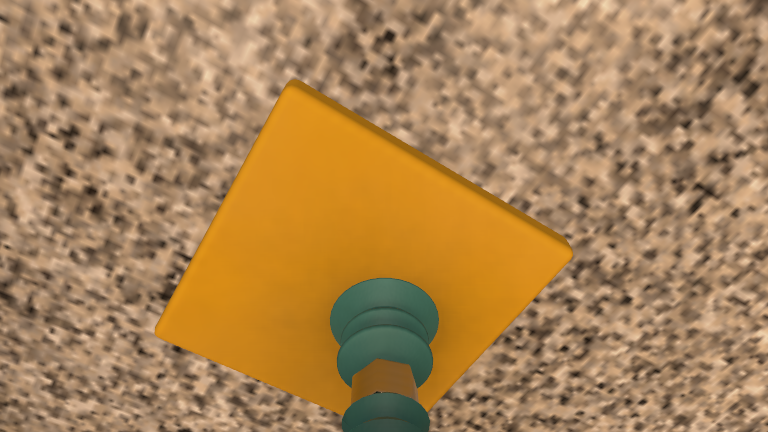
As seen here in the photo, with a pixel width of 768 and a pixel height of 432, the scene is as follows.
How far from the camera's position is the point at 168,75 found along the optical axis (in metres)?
0.228

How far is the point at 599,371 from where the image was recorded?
312 millimetres

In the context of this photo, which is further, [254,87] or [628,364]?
[628,364]

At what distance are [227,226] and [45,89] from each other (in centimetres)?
17.5

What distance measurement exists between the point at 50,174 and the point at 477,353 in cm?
22.2

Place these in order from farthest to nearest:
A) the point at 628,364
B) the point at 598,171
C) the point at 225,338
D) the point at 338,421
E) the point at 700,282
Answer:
the point at 338,421 > the point at 628,364 > the point at 700,282 > the point at 598,171 > the point at 225,338

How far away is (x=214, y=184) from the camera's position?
253 millimetres

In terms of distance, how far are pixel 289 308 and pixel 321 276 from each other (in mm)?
12

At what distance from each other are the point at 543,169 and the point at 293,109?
177mm

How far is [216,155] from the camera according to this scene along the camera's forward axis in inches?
9.68

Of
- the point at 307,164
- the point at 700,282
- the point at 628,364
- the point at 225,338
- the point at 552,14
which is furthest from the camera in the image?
the point at 628,364

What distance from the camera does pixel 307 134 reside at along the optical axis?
0.101 meters

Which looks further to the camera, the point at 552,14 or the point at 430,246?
the point at 552,14

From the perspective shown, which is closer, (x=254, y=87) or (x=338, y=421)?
(x=254, y=87)

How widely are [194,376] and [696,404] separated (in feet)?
0.989

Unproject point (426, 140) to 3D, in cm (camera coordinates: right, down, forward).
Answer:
(1.9, -3.4, 24.3)

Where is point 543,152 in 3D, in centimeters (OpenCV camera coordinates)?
(7.3, -2.9, 24.6)

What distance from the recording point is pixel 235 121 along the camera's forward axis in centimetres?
23.8

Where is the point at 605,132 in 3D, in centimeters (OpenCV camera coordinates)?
(10.0, -3.8, 24.2)

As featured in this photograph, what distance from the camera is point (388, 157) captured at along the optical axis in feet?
0.339

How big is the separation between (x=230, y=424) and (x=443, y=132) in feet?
0.740

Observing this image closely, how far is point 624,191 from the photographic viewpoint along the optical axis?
0.256 m

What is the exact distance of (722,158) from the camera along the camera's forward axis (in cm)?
24.8
